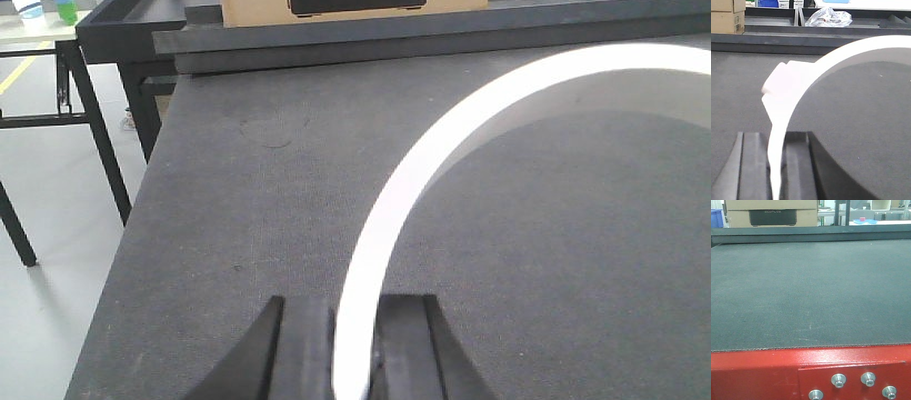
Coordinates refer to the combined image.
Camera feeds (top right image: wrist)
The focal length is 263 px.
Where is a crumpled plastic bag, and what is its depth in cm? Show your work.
Pixel: (828, 16)
Endpoints: (809, 17), (851, 17)
Apparent size = 851 - 809 = 42 px
True size ≈ 25.6 cm
Depth = focal length × true size / apparent size = 263 × 25.6 / 42 = 160.3 cm
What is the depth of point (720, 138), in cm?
58.5
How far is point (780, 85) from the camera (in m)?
0.14
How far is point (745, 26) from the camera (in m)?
1.28
